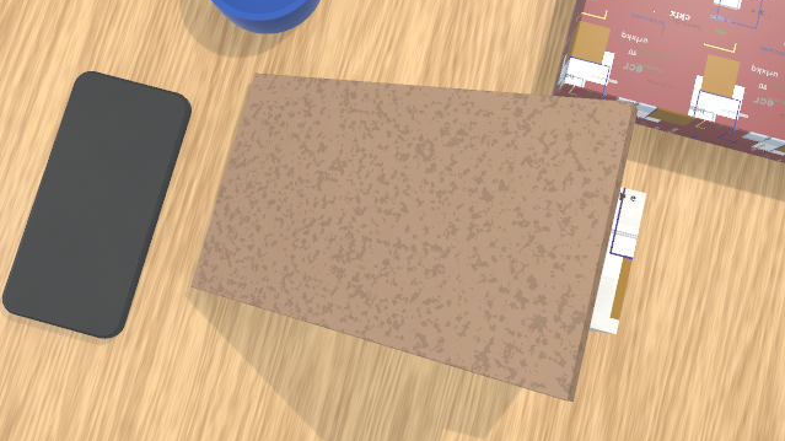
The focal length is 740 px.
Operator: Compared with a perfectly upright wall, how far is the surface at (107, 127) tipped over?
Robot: roughly 90 deg
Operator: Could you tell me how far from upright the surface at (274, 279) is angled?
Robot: roughly 61 deg
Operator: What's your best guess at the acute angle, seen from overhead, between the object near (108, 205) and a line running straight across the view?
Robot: roughly 75 deg
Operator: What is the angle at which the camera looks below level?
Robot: roughly 83 deg
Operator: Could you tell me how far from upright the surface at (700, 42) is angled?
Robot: roughly 90 deg
